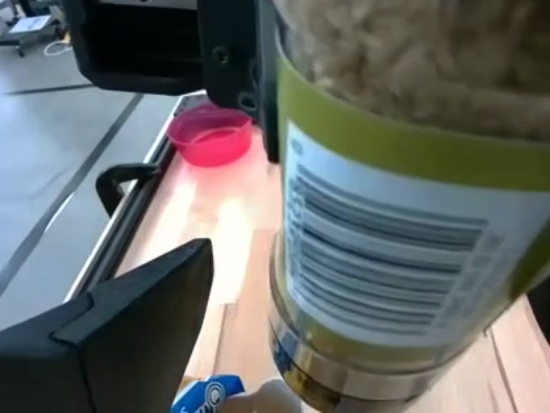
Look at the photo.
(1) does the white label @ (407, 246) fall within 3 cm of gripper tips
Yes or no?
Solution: No
